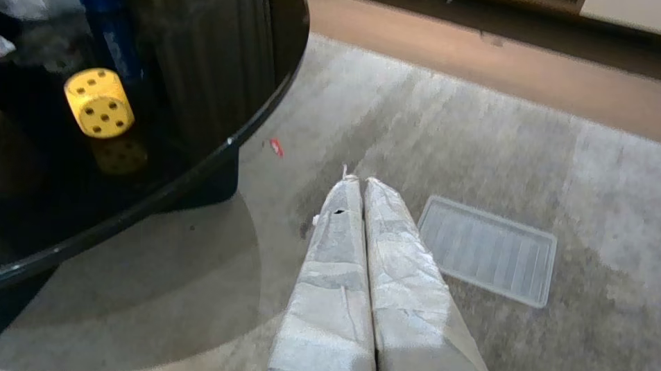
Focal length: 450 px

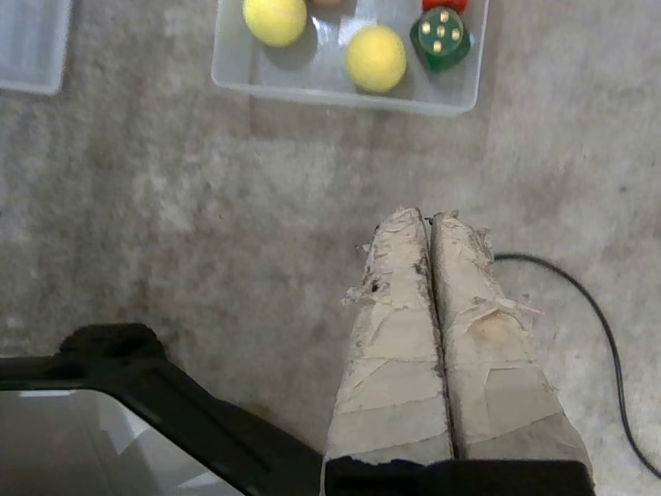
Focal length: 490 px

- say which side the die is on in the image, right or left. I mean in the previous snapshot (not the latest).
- left
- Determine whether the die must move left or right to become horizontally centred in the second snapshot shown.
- left
